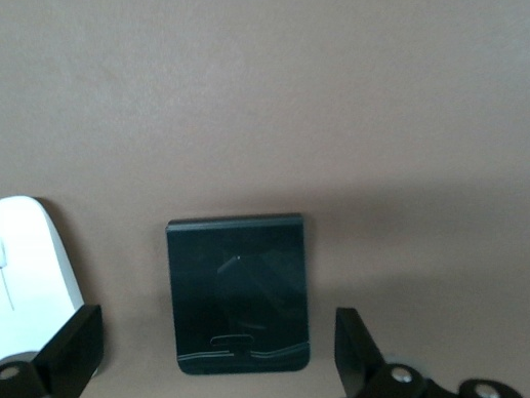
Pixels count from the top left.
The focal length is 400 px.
Quick check: fingertips to the mouse @ (15,279), along the approach axis, how far (centimetres)? Round it.
4cm.
side-to-side offset of the mouse @ (15,279) from fingertips
(in centimetres) Round it.
Left: 11cm.
Please report the distance between the lens and the phone @ (238,294). (in centimetres) Round it.
21cm.
Is the closest approach of the TCP's axis to the phone @ (238,294) within 2.8cm? Reply YES or NO.
YES.
